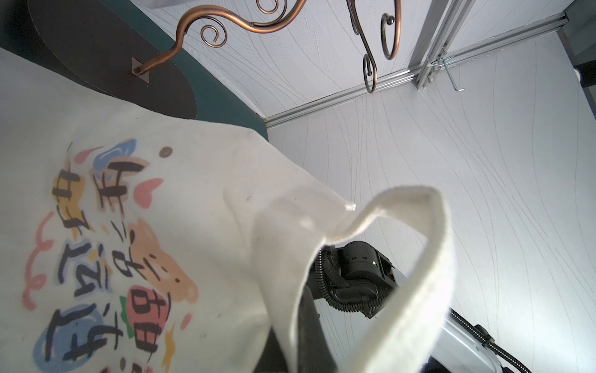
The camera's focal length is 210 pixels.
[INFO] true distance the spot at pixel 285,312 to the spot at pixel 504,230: 78.6 centimetres
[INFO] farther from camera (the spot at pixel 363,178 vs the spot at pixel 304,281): the spot at pixel 363,178
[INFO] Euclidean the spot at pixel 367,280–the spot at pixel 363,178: 49.5 centimetres
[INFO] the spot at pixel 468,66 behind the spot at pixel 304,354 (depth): 60.6 centimetres
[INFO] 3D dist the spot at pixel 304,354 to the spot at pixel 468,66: 91.3 centimetres
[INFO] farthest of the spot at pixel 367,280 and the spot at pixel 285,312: the spot at pixel 367,280
